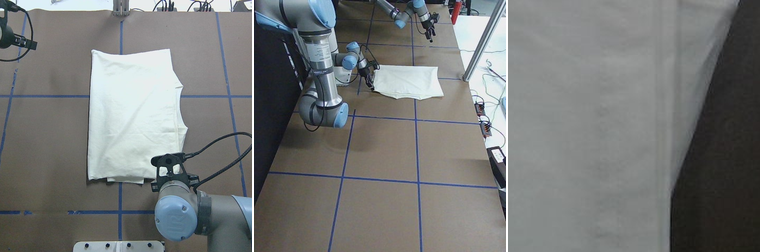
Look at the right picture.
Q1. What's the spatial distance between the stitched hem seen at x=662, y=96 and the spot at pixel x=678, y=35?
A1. 2.8 cm

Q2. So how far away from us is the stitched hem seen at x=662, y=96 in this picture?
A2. 21.5 cm

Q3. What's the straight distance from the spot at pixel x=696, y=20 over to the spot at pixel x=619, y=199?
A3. 8.4 cm

